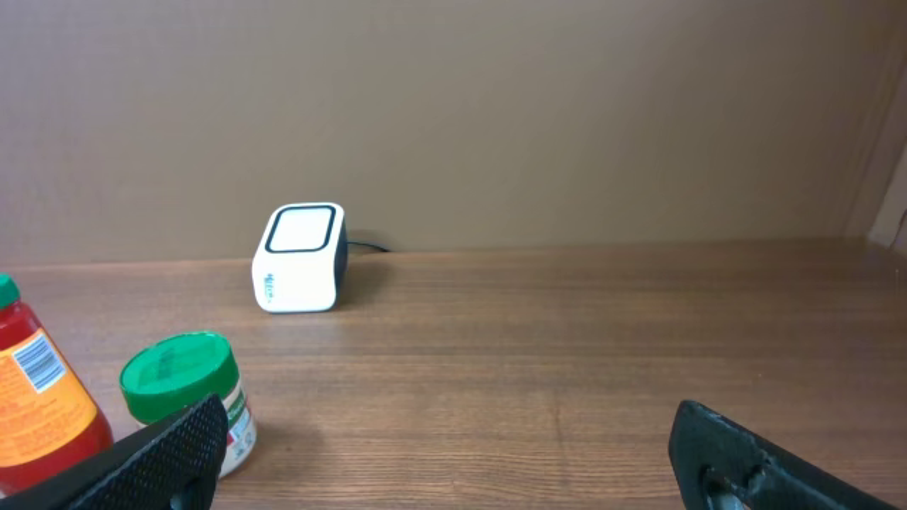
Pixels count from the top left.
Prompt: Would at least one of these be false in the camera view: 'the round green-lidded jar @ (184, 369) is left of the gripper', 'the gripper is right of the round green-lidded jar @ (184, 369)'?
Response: No.

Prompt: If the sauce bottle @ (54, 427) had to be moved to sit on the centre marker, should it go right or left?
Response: Right.

